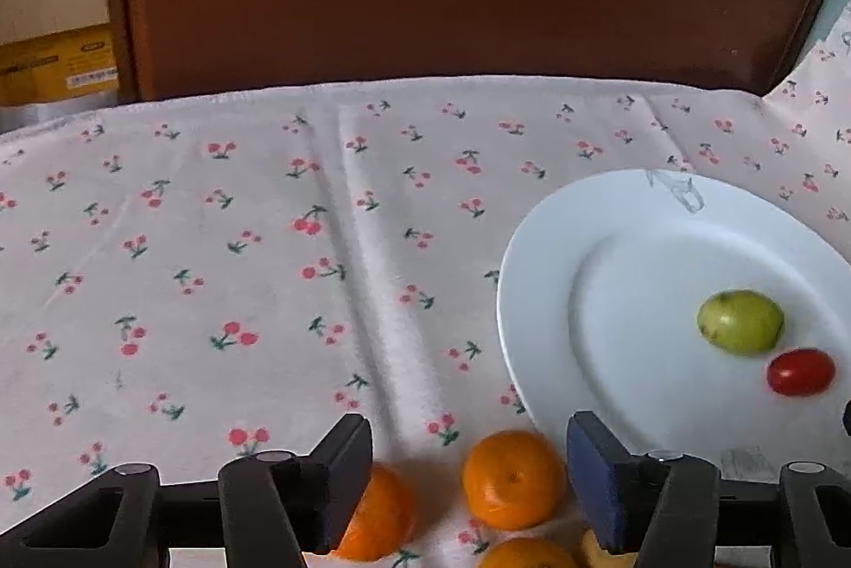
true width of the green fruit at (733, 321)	27 mm
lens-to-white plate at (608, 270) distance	277 mm
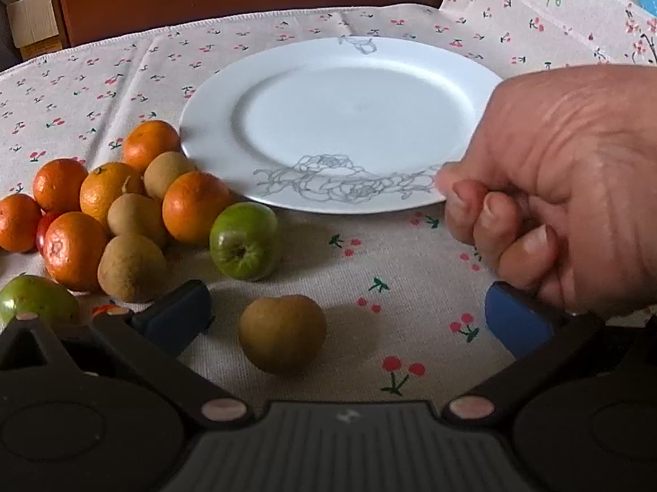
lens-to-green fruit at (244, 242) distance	148 mm
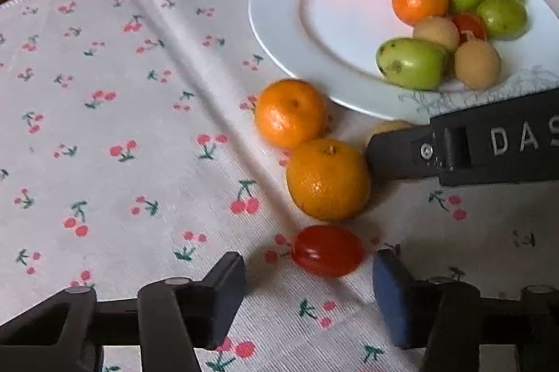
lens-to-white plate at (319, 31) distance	258 mm
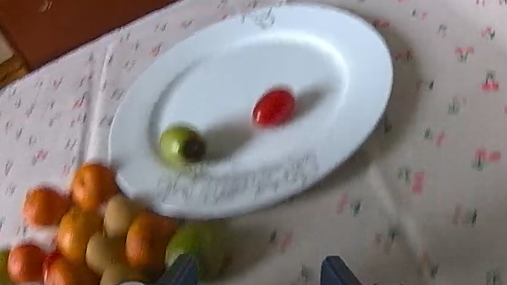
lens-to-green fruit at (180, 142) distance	266 mm
